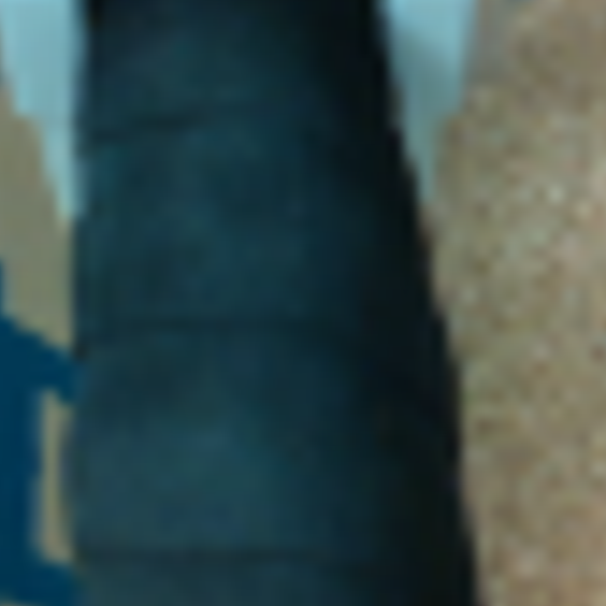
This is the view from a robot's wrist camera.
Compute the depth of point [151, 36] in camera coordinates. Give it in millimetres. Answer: 139 mm, roughly.
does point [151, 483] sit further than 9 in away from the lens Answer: No.
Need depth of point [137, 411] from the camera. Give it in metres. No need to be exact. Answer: 0.12 m or so.
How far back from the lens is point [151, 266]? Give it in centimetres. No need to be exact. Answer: The depth is 13 cm.
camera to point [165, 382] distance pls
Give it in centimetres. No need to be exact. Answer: It's roughly 12 cm from the lens.
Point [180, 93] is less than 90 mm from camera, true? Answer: No.
